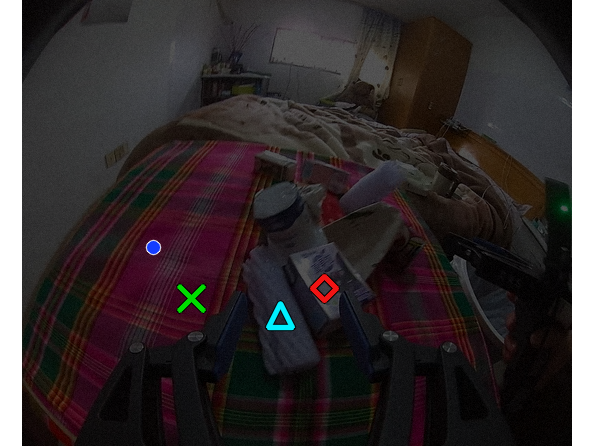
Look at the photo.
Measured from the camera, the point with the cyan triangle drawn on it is 15cm away.
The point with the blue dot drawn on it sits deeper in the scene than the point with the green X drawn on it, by 3cm.
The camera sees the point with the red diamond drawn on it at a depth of 16cm.
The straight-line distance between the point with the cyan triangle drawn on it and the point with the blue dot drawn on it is 16cm.
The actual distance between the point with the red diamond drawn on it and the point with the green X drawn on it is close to 12cm.
